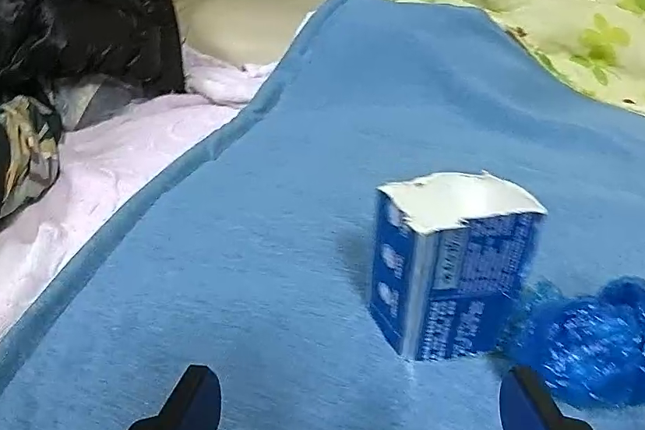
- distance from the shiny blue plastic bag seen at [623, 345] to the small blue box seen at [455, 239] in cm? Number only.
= 9.6
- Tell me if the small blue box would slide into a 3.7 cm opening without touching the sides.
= No
